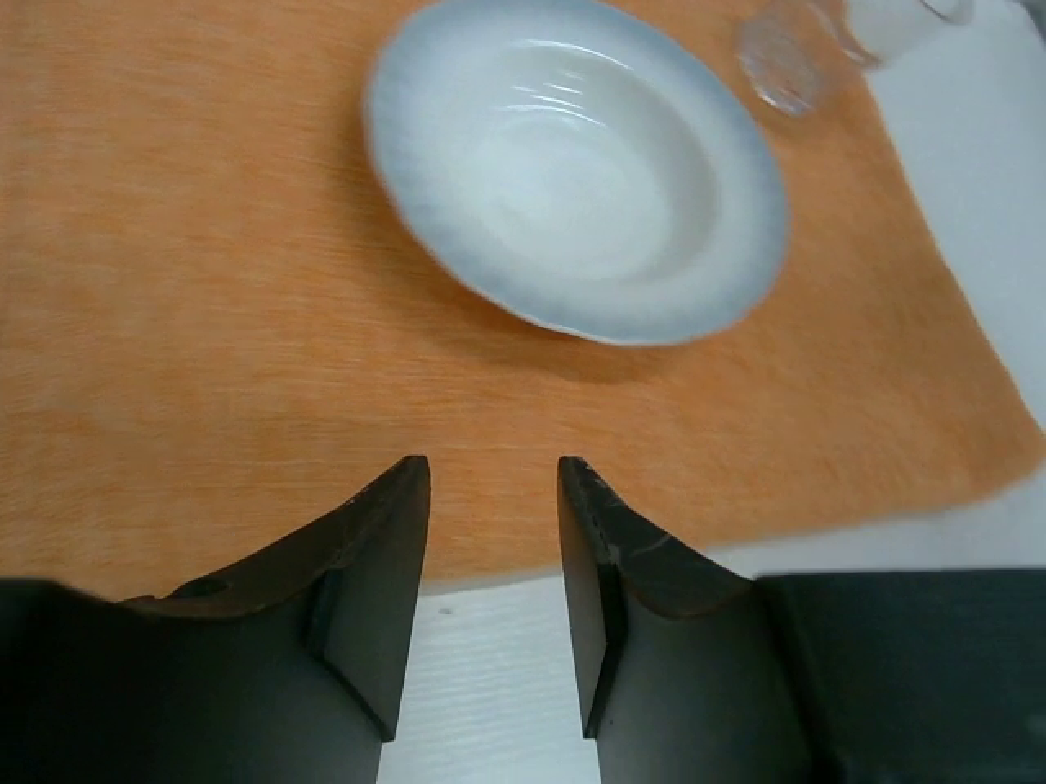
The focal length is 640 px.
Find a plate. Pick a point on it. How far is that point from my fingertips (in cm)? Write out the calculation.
Where the fingertips would meet: at (502, 471), depth ~ 14.9 cm
Plate: at (564, 155), depth ~ 28.8 cm
Forward = object depth - fingertip depth = 28.8 - 14.9 = 13.9 cm
Right of the fingertips ~ 2.3 cm
Down from the fingertips ~ -12.7 cm
Straight-line distance = sqrt(forward**2 + right**2 + down**2) = sqrt(13.9**2 + 2.3**2 + (-12.7)**2) = 19.0 cm
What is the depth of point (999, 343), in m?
0.40
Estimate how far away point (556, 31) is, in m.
0.29
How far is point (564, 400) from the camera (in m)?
0.25
